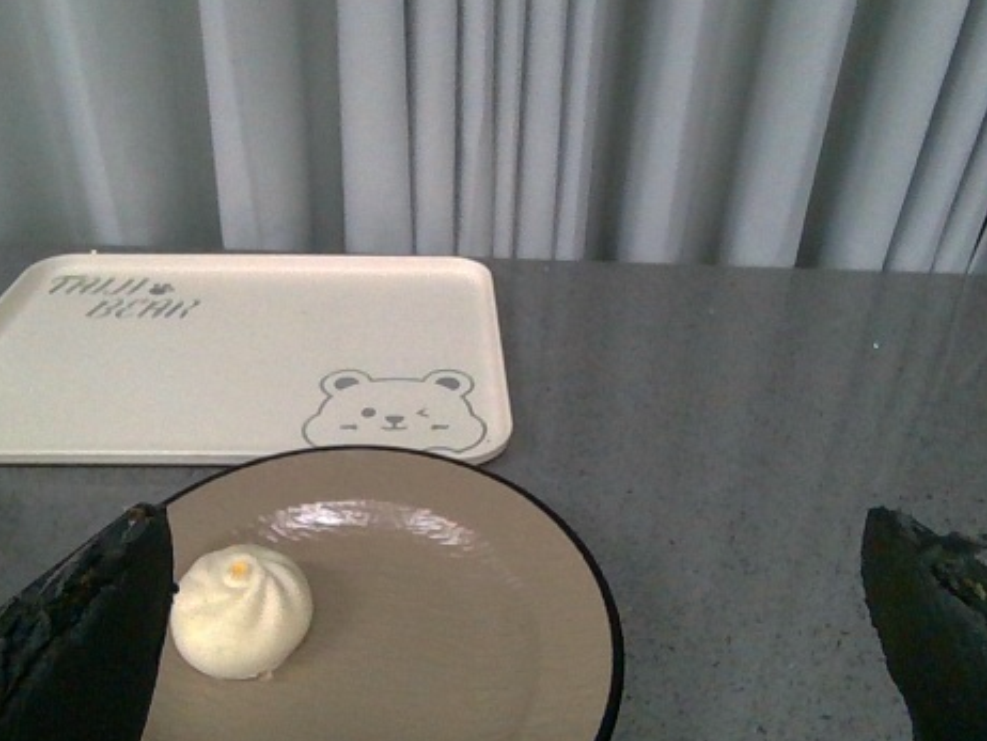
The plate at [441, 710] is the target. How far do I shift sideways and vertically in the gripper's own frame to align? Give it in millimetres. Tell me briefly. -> It's 4 mm left and 226 mm down.
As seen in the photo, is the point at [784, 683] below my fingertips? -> Yes.
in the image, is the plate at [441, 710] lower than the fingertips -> Yes.
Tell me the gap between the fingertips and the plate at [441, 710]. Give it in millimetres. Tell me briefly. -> About 267 mm straight-line.
